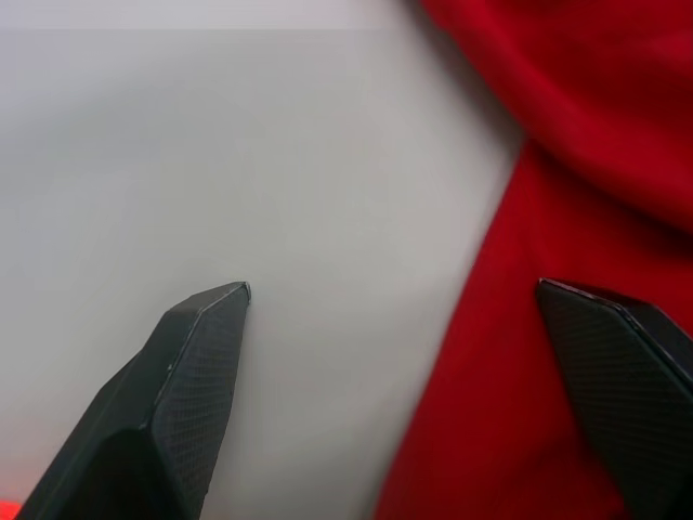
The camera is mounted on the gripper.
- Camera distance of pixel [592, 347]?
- It's roughly 7.7 cm from the lens.
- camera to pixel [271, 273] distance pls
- Its depth is about 11.0 cm.
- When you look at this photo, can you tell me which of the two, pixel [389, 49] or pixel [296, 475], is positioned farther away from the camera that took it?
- Looks like pixel [389, 49].
